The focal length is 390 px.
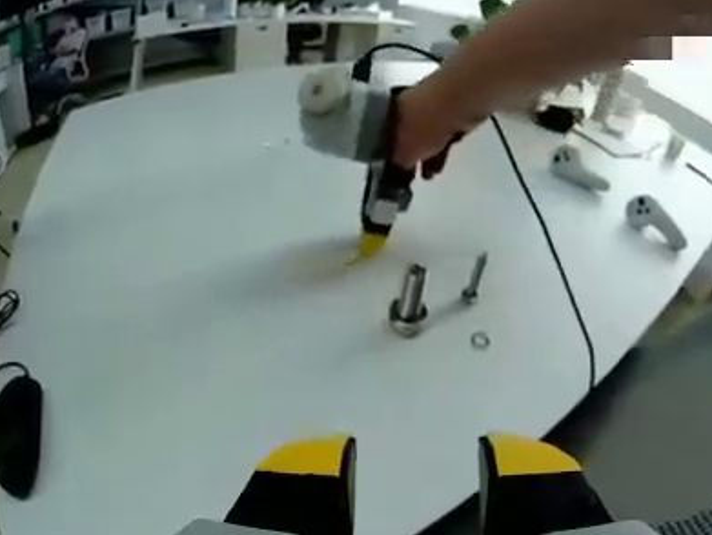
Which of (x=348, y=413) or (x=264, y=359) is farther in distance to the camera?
(x=264, y=359)

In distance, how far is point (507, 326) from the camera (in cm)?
36.4

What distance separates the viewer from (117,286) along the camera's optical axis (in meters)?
0.367

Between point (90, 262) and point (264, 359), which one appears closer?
point (264, 359)

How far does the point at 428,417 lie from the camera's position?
286 mm

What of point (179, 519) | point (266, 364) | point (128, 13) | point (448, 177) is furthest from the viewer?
point (128, 13)

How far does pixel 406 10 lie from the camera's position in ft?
12.244

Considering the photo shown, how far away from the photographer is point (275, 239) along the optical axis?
0.444 m

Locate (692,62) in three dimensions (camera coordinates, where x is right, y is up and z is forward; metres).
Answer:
(2.140, 1.383, 1.523)

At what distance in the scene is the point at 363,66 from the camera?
11.54 inches

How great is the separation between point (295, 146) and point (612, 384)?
0.584m

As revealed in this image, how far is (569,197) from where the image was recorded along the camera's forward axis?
1.947 feet

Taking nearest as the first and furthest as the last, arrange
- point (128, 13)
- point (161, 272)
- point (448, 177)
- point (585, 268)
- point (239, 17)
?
point (161, 272)
point (585, 268)
point (448, 177)
point (239, 17)
point (128, 13)

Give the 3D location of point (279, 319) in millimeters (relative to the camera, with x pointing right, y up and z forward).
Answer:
(-72, -48, 355)

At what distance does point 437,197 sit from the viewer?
1.782ft

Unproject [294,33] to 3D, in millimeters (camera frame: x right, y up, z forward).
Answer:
(-716, 2391, 3433)

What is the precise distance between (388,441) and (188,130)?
678 mm

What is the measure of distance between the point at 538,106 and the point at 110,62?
5477 millimetres

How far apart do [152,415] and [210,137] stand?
537mm

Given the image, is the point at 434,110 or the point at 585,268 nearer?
the point at 434,110

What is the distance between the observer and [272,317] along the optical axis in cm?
35.6

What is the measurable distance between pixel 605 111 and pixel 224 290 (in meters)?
1.258

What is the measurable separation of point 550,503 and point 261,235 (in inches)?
16.58
